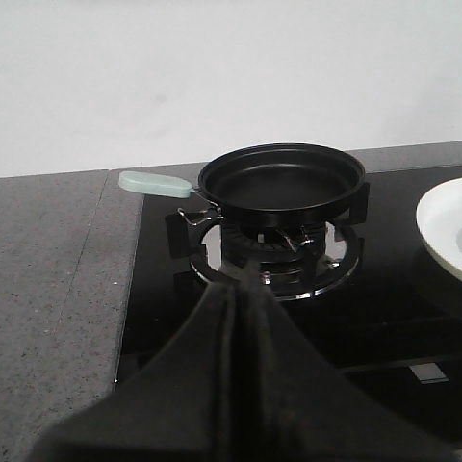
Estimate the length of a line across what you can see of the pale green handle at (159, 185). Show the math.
Real size ≈ 6.5 cm
Edge pixels: (119, 179), (193, 190)
Apparent size = √((193 − 119)² + (190 − 179)²) = 75 px
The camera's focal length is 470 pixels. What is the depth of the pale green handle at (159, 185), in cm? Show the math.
Depth = focal length × real size / apparent size = 470 × 6.5 / 75 = 40.7 cm
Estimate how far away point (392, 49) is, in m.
0.70
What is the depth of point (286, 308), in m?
0.42
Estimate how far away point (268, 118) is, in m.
0.72
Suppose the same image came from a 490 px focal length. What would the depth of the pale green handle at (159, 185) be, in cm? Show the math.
Depth = focal length × real size / apparent size = 490 × 6.5 / 75 = 42.5 cm
